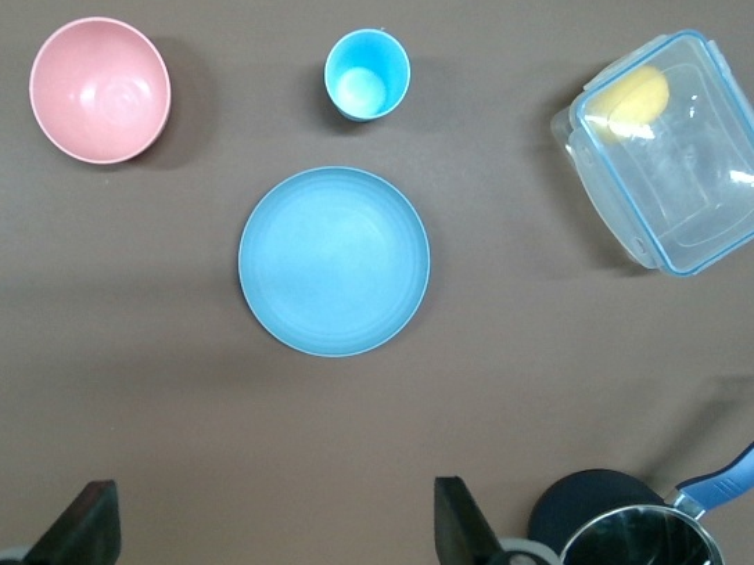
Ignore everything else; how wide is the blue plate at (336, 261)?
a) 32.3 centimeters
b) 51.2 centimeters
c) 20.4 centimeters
c)
